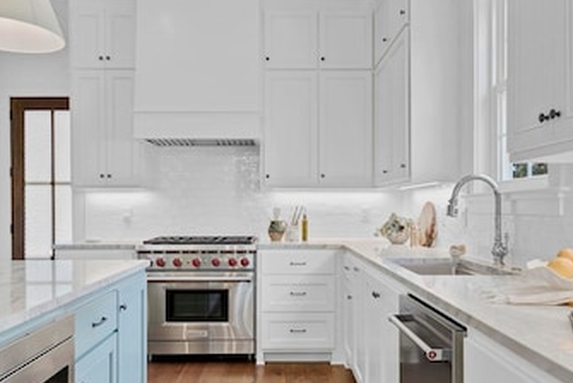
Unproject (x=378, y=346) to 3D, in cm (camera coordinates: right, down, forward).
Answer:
(44, 74, 238)

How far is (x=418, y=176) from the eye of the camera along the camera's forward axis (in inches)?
122

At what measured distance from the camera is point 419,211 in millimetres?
3784

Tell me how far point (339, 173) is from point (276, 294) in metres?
1.12

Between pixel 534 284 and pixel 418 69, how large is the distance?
1.82 meters

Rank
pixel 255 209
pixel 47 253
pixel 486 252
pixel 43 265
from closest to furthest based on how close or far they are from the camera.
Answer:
pixel 43 265 → pixel 486 252 → pixel 255 209 → pixel 47 253

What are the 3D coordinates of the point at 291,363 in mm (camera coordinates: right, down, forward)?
(38, 1307, 3784)

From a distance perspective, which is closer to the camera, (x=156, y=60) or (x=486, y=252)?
(x=486, y=252)

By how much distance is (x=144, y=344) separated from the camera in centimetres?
250

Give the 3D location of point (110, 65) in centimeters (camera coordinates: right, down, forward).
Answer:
(-146, -104, 419)

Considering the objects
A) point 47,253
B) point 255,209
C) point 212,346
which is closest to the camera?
point 212,346

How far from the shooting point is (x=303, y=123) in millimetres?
4158

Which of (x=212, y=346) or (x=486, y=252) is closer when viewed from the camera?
(x=486, y=252)

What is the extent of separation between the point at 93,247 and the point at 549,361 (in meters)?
3.62

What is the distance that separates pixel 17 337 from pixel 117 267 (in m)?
0.90

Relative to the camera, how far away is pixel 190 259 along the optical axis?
150 inches

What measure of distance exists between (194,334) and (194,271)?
0.48 meters

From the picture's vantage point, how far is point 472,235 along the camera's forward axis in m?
2.83

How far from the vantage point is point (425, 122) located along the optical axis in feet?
10.2

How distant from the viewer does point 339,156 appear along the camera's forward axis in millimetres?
4143

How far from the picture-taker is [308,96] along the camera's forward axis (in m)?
4.16

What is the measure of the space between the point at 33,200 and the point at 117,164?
1736 mm
